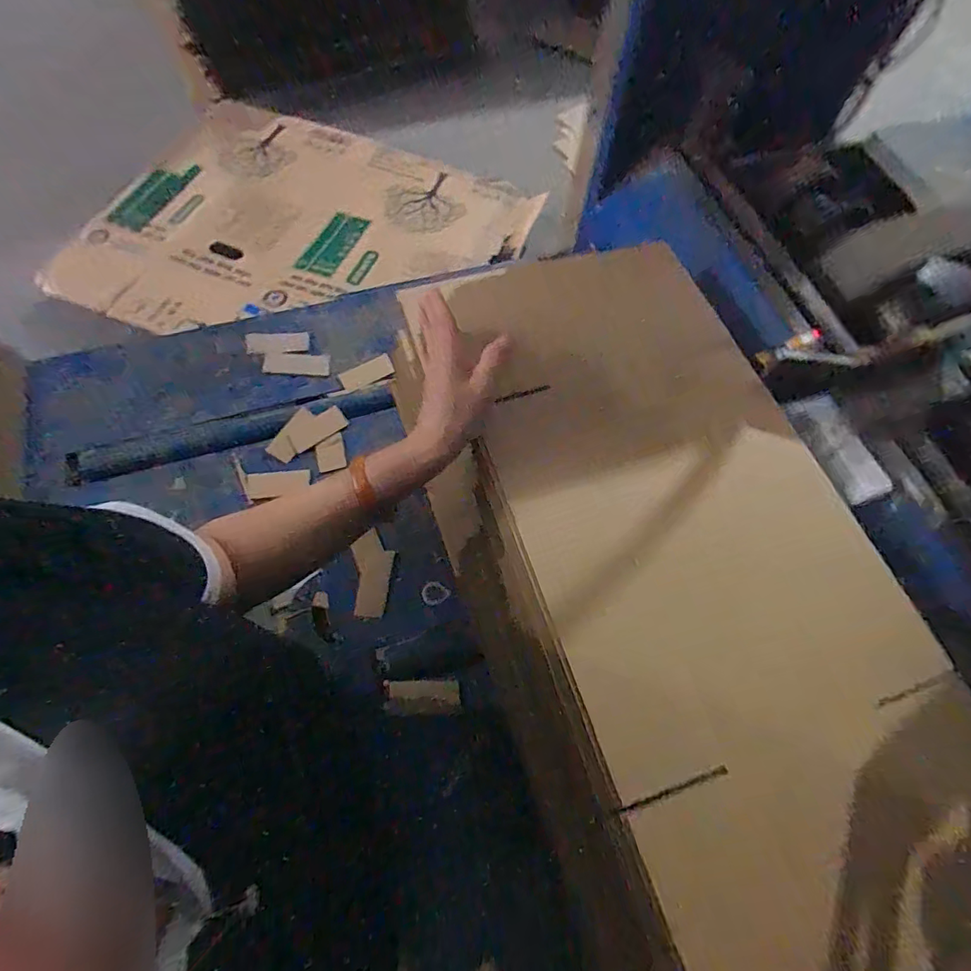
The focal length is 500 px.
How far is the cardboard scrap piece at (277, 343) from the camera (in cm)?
72.6
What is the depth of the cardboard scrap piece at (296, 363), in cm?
71.7
